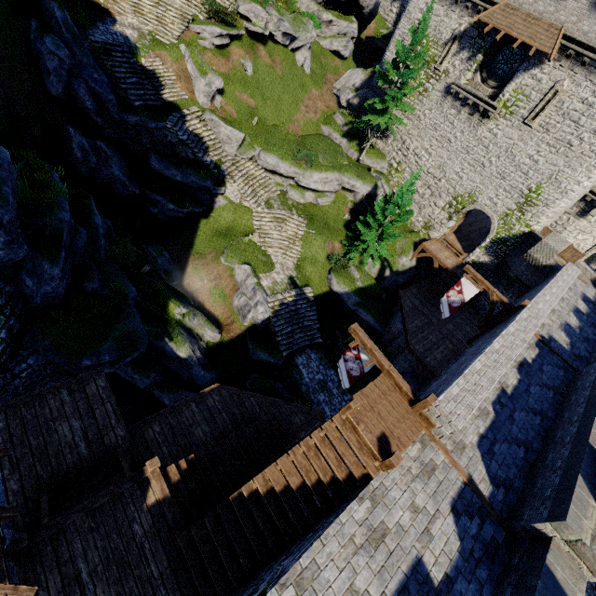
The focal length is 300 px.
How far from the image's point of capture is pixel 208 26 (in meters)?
21.7

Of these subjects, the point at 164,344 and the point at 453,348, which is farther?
the point at 453,348

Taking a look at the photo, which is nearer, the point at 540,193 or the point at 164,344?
the point at 164,344

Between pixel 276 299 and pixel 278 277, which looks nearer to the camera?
pixel 276 299

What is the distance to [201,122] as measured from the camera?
70.6 feet

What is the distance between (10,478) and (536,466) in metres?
15.8

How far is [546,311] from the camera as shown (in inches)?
589

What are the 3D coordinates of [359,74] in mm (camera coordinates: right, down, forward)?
(6033, -21728, 29031)

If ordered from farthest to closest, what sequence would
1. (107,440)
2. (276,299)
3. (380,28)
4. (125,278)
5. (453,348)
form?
(380,28) > (453,348) > (276,299) > (125,278) > (107,440)

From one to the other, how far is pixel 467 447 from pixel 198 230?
20236mm

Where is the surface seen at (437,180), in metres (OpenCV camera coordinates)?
(12.18, -10.31, 26.08)

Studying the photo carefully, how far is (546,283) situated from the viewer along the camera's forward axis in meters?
17.5

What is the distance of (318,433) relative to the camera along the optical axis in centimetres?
849

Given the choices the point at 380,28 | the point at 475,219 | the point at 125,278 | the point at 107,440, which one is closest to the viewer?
the point at 107,440

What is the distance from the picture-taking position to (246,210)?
2305cm

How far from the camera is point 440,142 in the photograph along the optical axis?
25.2 meters

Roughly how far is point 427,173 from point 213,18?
20970mm

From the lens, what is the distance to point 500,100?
21.3 m

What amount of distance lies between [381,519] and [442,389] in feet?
13.9

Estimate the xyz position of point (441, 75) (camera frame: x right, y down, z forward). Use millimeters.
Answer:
(11482, -17724, 23781)

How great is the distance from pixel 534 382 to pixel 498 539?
7274 millimetres

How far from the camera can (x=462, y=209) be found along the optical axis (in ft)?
83.0

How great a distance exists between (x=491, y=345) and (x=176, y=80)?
81.9 ft
